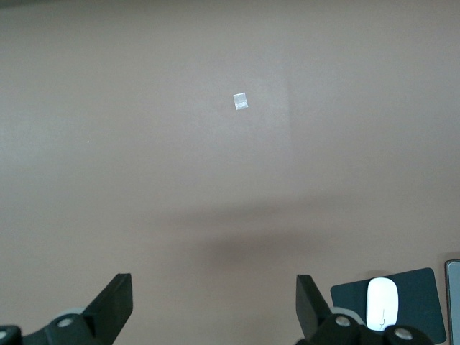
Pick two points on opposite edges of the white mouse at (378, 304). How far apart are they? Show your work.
True size: about 5.8 cm
Endpoints: (366, 304), (397, 304)
Apparent size = 397 - 366 = 31 px
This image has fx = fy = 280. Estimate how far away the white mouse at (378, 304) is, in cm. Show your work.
Depth = focal length * true size / apparent size = 280 * 5.8 / 31 = 52.4 cm
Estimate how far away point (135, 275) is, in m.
0.600
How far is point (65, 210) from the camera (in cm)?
59.8
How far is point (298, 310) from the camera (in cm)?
14.4
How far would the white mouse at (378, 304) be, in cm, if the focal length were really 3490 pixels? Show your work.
Depth = focal length * true size / apparent size = 3490 * 5.8 / 31 = 653.0 cm
